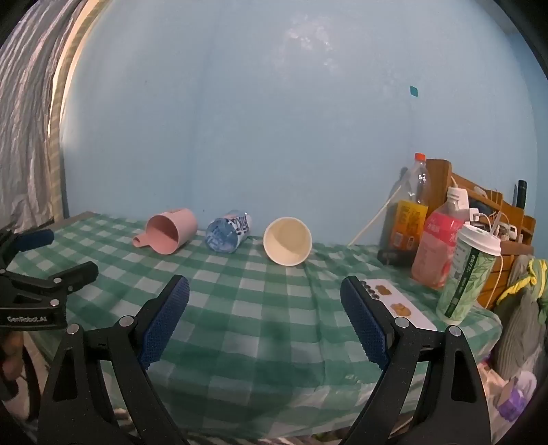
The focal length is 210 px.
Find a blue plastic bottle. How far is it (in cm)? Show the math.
Pixel: (225, 233)
Opposite edges: (215, 219), (241, 241)
Apparent size = √((241 − 215)² + (241 − 219)²) = 34 px
Physical size ≈ 6.3 cm
Depth = focal length × physical size ÷ apparent size = 210 × 6.3 ÷ 34 = 38.9 cm
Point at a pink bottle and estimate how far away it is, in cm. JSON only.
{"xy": [431, 268], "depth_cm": 30.3}
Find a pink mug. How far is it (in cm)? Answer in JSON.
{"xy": [168, 230], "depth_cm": 40.3}
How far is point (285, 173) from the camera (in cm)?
48.5
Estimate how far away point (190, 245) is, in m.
0.41
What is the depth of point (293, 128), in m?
0.46
